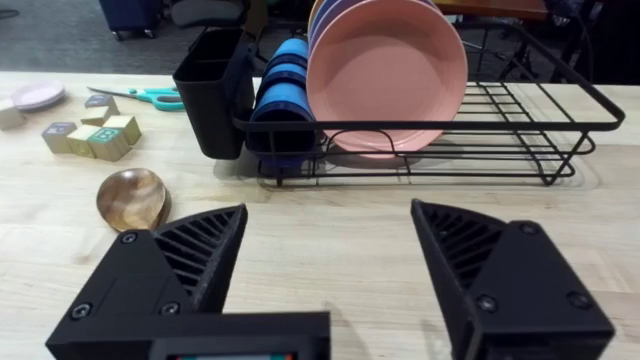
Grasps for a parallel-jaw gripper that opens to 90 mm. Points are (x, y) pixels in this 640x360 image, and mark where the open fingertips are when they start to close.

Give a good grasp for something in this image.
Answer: [[81, 158], [145, 129]]

